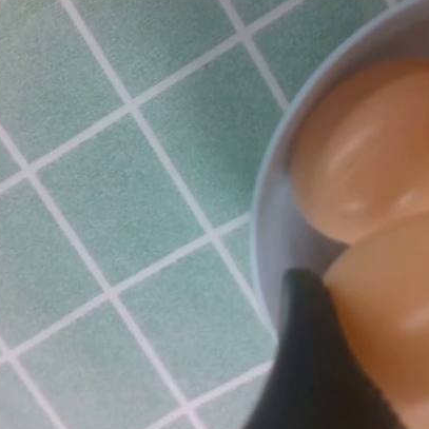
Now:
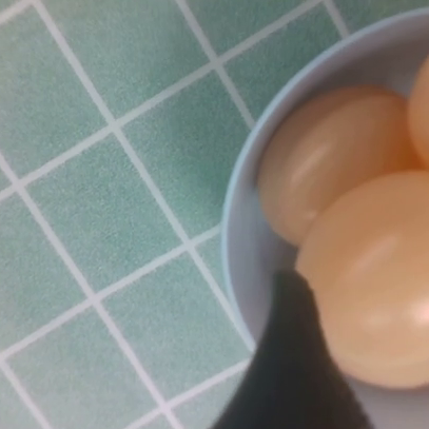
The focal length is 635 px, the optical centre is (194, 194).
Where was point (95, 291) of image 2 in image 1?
[111, 284]
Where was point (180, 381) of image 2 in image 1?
[204, 380]
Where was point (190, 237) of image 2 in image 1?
[214, 227]
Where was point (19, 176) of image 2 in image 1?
[29, 161]
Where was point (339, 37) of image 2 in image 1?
[384, 3]
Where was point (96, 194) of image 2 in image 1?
[112, 180]
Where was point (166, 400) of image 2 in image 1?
[188, 399]
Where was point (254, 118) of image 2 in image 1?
[286, 95]
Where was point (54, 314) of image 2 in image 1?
[68, 309]
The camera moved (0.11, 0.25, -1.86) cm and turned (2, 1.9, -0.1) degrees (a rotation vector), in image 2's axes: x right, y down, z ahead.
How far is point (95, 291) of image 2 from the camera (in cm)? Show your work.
In image 1: (111, 284)
Lens distortion: small
With the camera's turn undone = (111, 284) rotated by (-2, -1.9, 0.1) degrees = (89, 307)
Shift in y = 307 - 291 = 16 px
Pixels from centre = 307 - 194 = 113 px
Depth = (focal length * move down - pixels from centre * move ahead) / shift = (635 * 0.25 - 113 * (-1.86)) / 16 = (158.75 - (-210.18)) / 16 = 368.93 / 16 = 23.1 cm
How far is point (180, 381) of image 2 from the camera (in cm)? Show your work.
In image 1: (204, 380)
Lens distortion: small
With the camera's turn undone = (204, 380) rotated by (-2, -1.9, 0.1) degrees = (183, 404)
Shift in y = 404 - 381 = 23 px
Pixels from centre = 404 - 194 = 210 px
Depth = (focal length * move down - pixels from centre * move ahead) / shift = (635 * 0.25 - 210 * (-1.86)) / 23 = (158.75 - (-390.6)) / 23 = 549.35 / 23 = 23.9 cm
